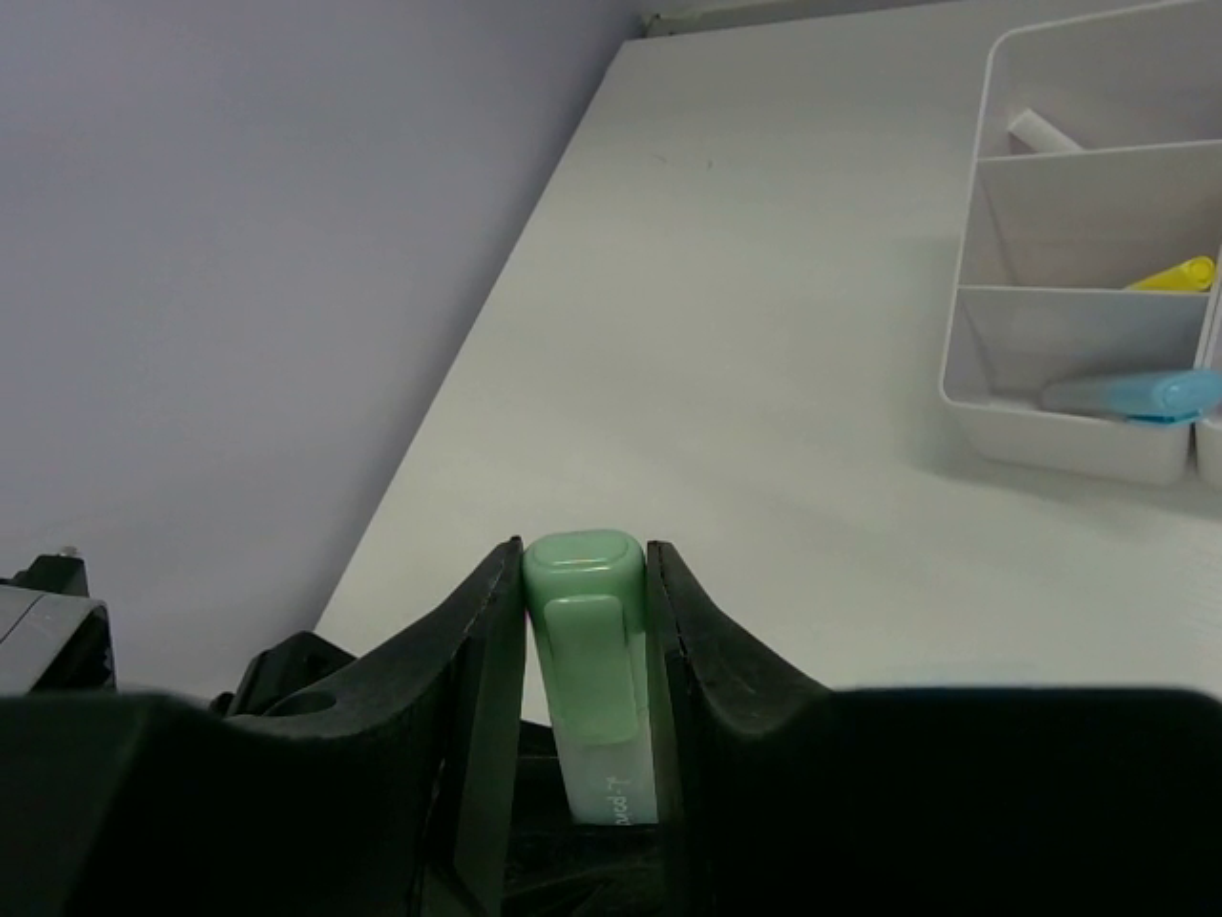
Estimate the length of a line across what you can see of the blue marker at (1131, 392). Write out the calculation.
Real size ≈ 1.7 cm
Opposite edges: (1130, 375), (1133, 421)
Size in pixels = √((1133 - 1130)² + (421 - 375)²) = 46 px
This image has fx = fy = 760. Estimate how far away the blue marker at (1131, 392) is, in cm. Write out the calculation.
Distance from the camera = focal length · real size / size in pixels = 760 · 1.7 / 46 = 28.1 cm
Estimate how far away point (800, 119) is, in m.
0.550
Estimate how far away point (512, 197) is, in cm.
70.7
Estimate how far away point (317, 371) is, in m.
0.632
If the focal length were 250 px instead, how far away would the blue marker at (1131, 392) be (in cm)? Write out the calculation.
Distance from the camera = focal length · real size / size in pixels = 250 · 1.7 / 46 = 9.2 cm
